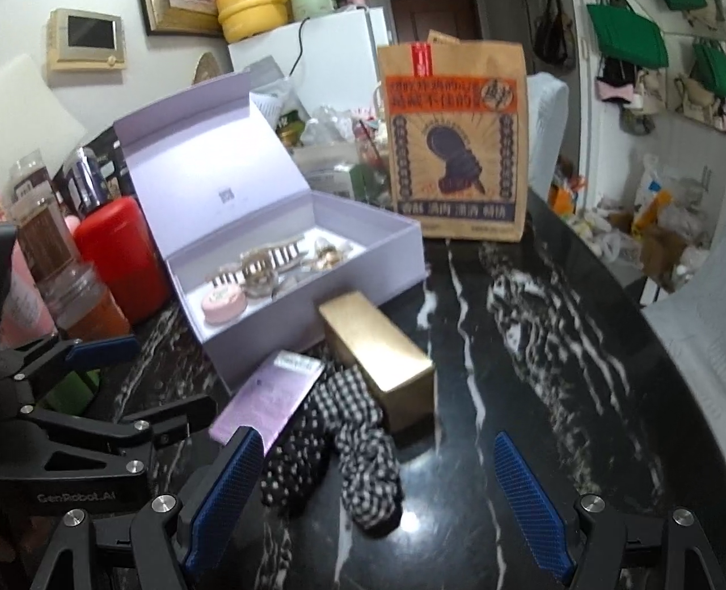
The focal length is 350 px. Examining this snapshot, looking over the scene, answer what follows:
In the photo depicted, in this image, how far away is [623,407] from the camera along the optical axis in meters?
0.185

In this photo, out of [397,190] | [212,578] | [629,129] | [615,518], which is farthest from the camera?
[629,129]

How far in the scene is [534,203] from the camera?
475 mm

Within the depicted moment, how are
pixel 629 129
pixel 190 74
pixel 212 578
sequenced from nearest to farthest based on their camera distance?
pixel 212 578 < pixel 190 74 < pixel 629 129

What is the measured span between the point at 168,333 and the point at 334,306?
233 mm

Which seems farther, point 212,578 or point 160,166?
point 160,166

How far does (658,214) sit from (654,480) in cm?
194.4

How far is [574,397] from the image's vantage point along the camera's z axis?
0.668 feet

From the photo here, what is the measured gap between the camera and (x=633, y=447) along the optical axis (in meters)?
0.160

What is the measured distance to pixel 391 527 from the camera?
0.161 metres

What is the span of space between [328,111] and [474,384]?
0.535 metres

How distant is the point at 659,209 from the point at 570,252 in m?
1.719

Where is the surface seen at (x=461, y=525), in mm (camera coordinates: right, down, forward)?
(53, 124, 154)

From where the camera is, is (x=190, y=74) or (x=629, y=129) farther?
(x=629, y=129)

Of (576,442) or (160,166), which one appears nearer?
(576,442)

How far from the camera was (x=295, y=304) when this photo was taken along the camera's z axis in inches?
10.79

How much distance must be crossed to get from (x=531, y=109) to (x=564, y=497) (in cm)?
65.2

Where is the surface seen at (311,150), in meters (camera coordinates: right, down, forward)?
(-0.082, -0.231, 0.521)

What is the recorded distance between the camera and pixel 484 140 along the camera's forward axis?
33.3cm

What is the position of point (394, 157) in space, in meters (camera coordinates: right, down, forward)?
(0.034, -0.156, 0.374)

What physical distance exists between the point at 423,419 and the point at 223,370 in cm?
15.6

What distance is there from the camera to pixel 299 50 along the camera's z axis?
0.894 metres

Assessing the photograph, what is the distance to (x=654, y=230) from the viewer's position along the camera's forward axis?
1333 mm
